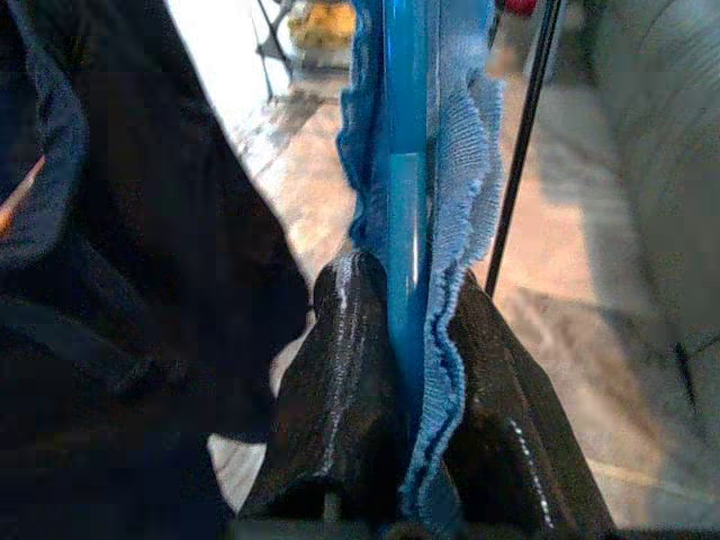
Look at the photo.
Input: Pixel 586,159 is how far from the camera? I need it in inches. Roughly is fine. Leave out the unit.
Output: 42
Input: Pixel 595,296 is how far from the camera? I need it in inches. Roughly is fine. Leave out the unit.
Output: 34
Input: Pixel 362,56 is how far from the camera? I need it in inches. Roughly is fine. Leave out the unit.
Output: 4
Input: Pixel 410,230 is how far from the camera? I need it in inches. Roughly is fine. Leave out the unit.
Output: 3
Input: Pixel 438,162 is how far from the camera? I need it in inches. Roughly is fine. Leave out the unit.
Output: 3
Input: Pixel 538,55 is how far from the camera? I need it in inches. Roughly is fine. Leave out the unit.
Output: 22
